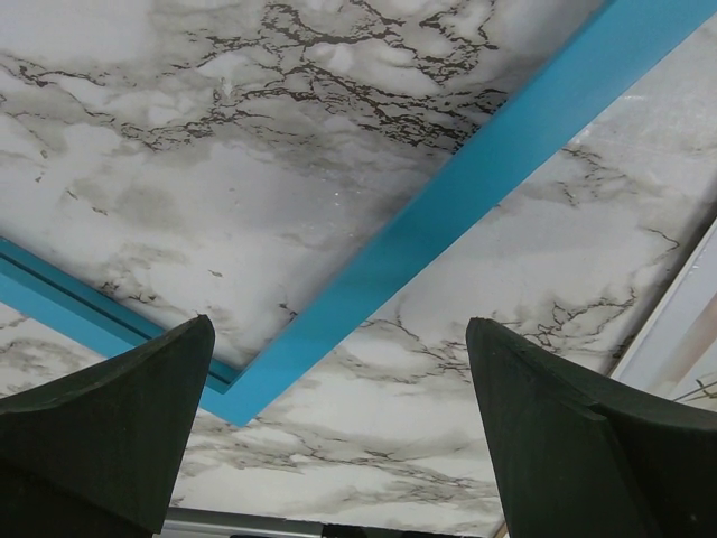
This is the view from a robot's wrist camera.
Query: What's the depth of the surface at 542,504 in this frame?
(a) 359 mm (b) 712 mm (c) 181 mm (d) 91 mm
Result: (d)
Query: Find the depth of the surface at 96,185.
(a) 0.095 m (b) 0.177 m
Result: (b)
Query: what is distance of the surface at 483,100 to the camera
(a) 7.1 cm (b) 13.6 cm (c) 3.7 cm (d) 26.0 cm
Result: (b)
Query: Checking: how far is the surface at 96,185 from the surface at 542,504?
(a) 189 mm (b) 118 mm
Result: (a)
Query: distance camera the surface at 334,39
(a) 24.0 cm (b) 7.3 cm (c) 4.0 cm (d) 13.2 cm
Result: (d)
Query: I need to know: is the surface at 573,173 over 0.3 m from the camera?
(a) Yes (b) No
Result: (b)
